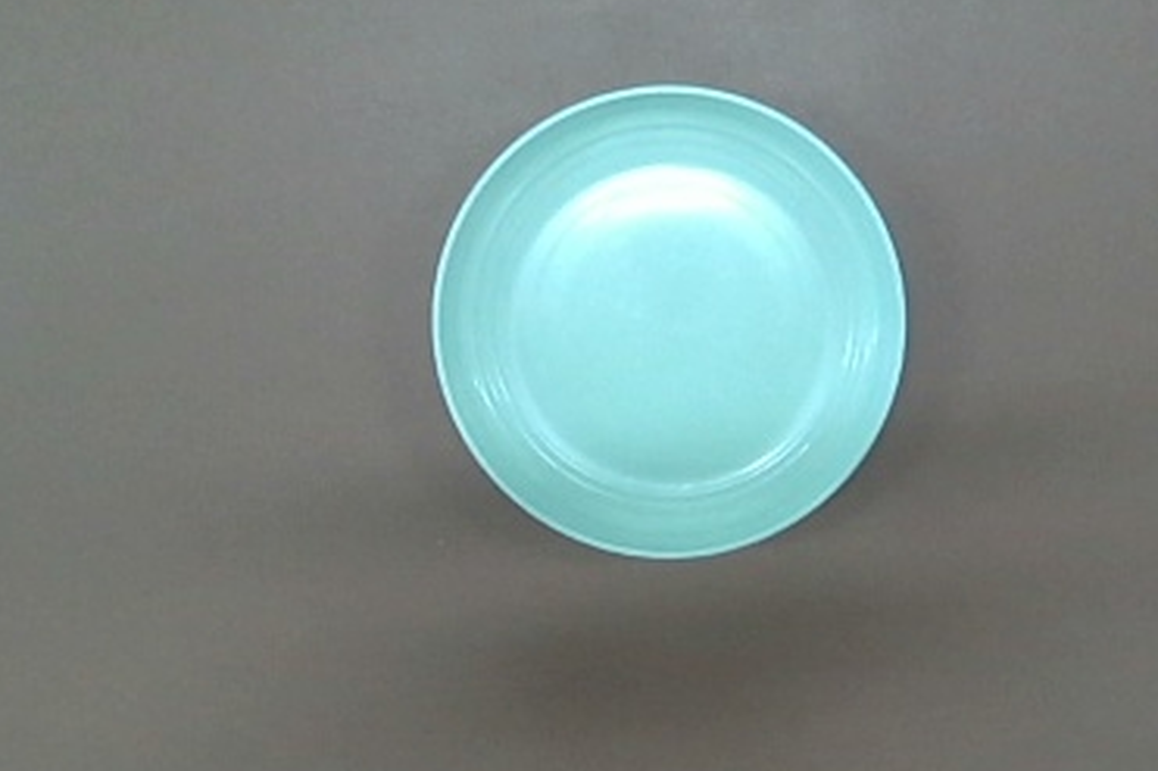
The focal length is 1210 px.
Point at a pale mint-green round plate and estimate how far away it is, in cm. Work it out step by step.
Pixel: (672, 288)
Opposite edges: (669, 88), (669, 557)
Size in the image = 557 − 88 = 469 px
True size ≈ 19.6 cm
Distance from the camera = focal length × true size ÷ size in the image = 1210 × 19.6 ÷ 469 = 50.6 cm
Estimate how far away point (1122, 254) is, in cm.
52.1
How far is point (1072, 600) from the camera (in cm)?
54.9
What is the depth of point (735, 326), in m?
0.522
